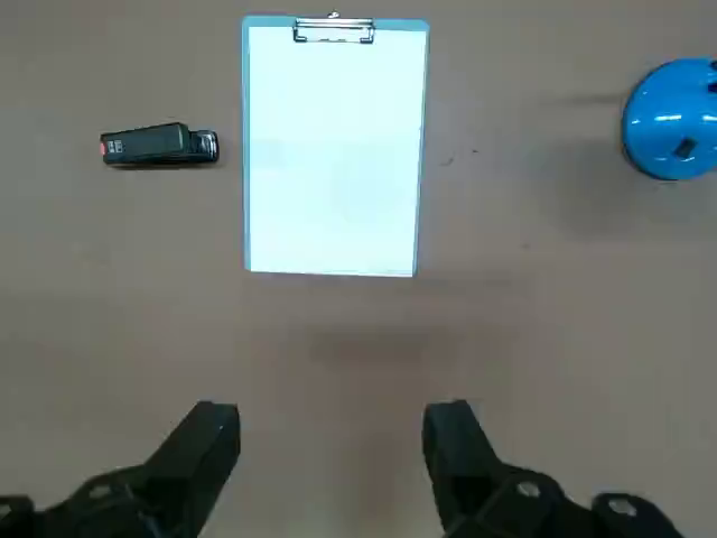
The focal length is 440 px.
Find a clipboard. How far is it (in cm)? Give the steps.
Location: (334, 84)
Endpoints: (243, 140), (422, 146)
Span in pixels = sqrt((422 - 243)**2 + (146 - 140)**2) = 179 px
True span ~ 22.1 cm
Depth = focal length * true span / span in pixels = 440 * 22.1 / 179 = 54.3 cm
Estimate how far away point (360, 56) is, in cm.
51.2
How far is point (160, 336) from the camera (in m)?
0.587
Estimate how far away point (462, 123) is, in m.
0.526
